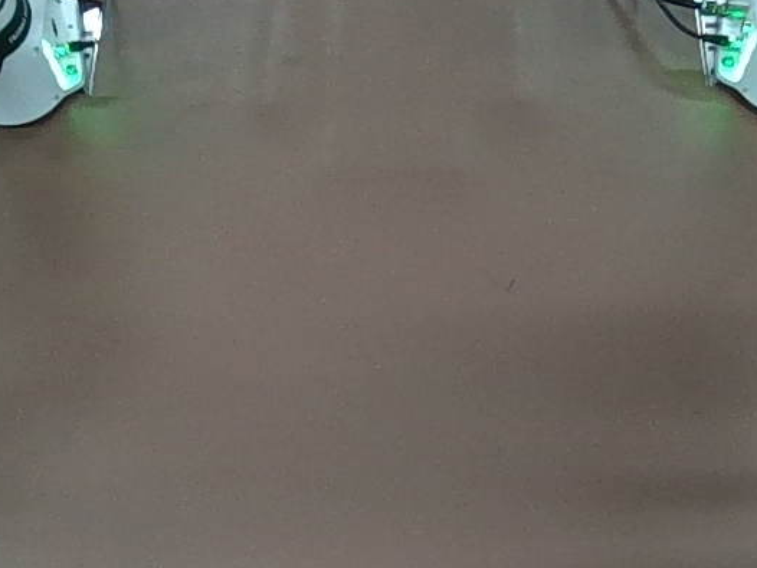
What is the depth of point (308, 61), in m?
1.31
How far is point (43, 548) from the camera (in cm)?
109.0
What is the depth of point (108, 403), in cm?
115.6
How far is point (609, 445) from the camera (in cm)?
111.6
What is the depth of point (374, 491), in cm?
110.3
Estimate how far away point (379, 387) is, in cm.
115.1
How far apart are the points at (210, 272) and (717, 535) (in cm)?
69.3
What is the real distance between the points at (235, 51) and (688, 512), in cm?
87.6
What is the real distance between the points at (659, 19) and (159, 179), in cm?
73.2
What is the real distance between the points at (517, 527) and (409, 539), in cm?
12.4
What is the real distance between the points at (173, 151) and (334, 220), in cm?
24.6
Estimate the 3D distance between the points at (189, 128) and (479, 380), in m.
0.54
